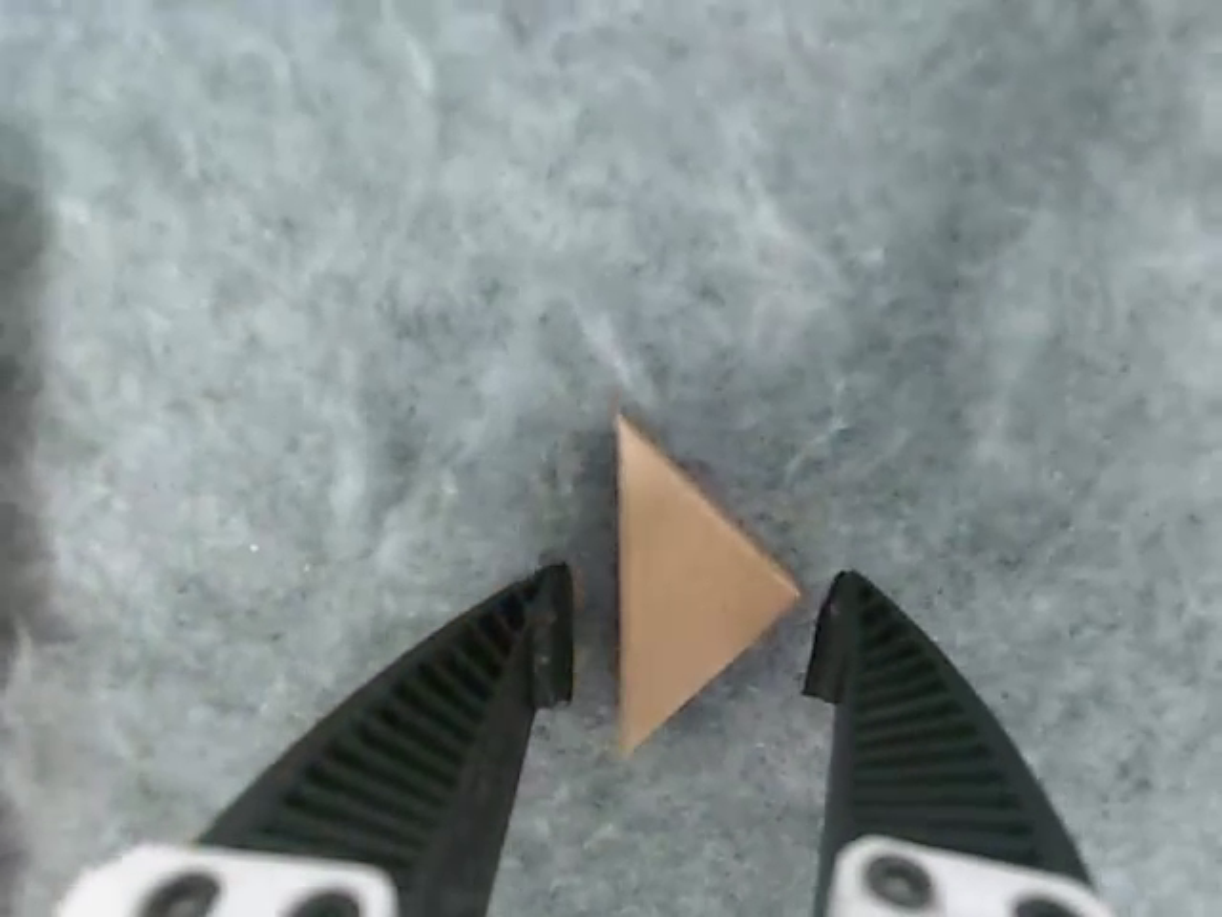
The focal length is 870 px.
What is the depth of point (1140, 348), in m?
0.13
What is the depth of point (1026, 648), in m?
0.14
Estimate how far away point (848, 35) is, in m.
0.11
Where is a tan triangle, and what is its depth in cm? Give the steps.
Pixel: (701, 593)
Opposite edges: (619, 583), (793, 581)
Apparent span = sqrt((793 - 619)^2 + (583 - 581)^2) = 174 px
Physical span: about 2.4 cm
Depth = focal length * physical span / apparent span = 870 * 2.4 / 174 = 12.0 cm
